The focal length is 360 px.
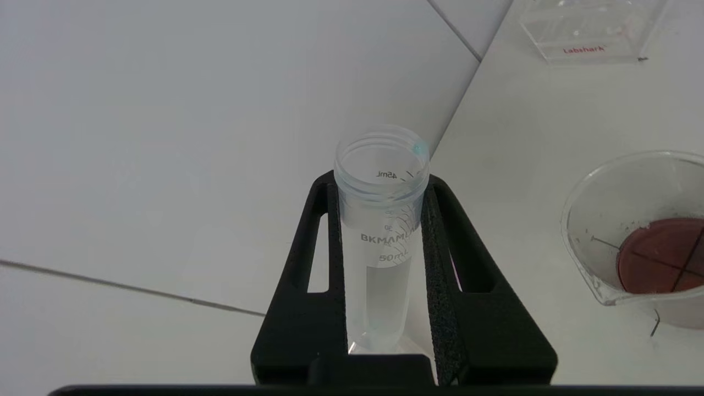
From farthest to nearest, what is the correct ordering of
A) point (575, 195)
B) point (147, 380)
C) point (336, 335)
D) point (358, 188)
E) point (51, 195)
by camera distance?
point (147, 380), point (51, 195), point (575, 195), point (358, 188), point (336, 335)

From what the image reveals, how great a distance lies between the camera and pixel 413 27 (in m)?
0.394

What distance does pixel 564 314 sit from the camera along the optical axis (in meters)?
0.286

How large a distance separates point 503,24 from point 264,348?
49.3 centimetres

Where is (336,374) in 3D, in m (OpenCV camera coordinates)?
(-0.002, 0.030, 0.060)

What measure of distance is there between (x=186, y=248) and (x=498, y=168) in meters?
0.330

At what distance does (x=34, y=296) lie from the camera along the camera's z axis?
27.8 centimetres

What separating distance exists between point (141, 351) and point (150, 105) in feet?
0.750

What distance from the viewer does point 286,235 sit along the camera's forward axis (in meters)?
0.383

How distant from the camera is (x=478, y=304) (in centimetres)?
7.5

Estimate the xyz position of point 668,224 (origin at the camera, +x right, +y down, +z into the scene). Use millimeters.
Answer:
(227, 20, 249)

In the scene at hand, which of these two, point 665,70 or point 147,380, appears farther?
point 147,380

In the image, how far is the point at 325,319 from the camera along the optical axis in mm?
73

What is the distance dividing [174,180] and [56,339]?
163mm

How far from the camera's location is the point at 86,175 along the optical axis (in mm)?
275

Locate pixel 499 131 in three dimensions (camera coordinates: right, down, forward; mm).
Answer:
(171, -73, 400)

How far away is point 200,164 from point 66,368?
210 mm

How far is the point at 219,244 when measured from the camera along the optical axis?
0.346 m

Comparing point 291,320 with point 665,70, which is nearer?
point 291,320

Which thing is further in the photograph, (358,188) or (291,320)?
(358,188)

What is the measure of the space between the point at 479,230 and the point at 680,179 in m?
0.166

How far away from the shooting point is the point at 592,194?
211 millimetres

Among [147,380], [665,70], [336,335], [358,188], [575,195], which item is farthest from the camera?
[147,380]
